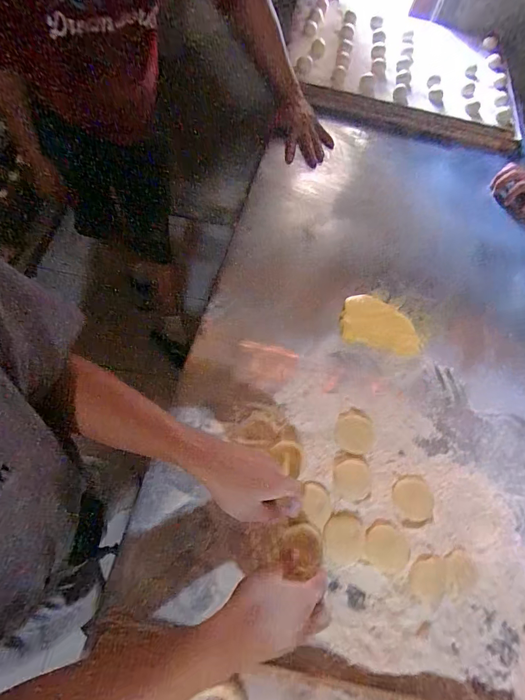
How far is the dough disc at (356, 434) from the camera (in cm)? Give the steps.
Edges: (353, 413), (353, 454)
Real size ~ 6.2 cm
Size in pixels = 454 - 413 = 41 px
Focal length ~ 370 px
Distance = focal length * real size / size in pixels = 370 * 6.2 / 41 = 56.0 cm
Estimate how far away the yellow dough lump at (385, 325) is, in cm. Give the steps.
Edges: (339, 318), (421, 341)
Real size ~ 14.7 cm
Size in pixels = sqrt((421 - 339)**2 + (341 - 318)**2) = 85 px
Distance = focal length * real size / size in pixels = 370 * 14.7 / 85 = 64.0 cm
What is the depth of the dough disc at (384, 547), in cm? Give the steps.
Edges: (387, 521), (387, 573)
Real size ~ 6.6 cm
Size in pixels = 573 - 521 = 52 px
Distance = focal length * real size / size in pixels = 370 * 6.6 / 52 = 47.0 cm
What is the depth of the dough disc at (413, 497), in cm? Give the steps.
Edges: (413, 475), (413, 524)
Real size ~ 6.8 cm
Size in pixels = 524 - 475 = 49 px
Distance = focal length * real size / size in pixels = 370 * 6.8 / 49 = 51.3 cm
